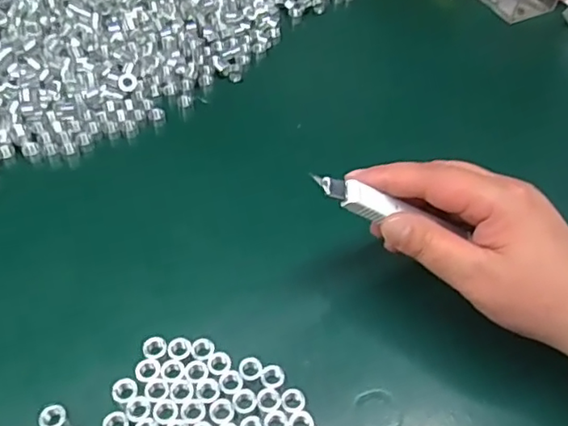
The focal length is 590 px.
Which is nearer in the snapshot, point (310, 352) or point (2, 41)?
point (310, 352)

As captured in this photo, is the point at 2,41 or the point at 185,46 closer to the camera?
the point at 2,41

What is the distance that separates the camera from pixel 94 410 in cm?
29.1

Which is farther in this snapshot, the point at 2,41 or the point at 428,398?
the point at 2,41

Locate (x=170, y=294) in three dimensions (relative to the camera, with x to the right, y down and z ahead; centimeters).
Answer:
(-6.4, 4.6, 33.3)

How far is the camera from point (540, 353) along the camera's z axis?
0.292 metres

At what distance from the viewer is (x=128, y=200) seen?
38.3cm

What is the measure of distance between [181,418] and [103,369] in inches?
2.02

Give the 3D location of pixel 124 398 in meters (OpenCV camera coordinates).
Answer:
(-0.078, 0.091, 0.294)

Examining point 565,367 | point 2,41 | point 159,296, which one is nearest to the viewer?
point 565,367

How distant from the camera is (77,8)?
1.490 ft

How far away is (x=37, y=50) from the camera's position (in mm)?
429

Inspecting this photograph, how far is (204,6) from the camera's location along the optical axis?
0.493 metres

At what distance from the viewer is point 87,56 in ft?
1.438

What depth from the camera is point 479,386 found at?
0.979 feet

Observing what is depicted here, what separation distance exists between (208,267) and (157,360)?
61mm

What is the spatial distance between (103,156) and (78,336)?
142 millimetres

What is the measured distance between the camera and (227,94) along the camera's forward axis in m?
0.452

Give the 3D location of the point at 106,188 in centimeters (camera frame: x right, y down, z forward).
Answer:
(-11.7, -1.6, 39.2)

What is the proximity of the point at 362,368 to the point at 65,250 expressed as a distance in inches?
7.42

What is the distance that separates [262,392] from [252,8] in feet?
1.106

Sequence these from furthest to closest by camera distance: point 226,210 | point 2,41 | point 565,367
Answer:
point 2,41 → point 226,210 → point 565,367

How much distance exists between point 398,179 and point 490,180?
0.045 metres
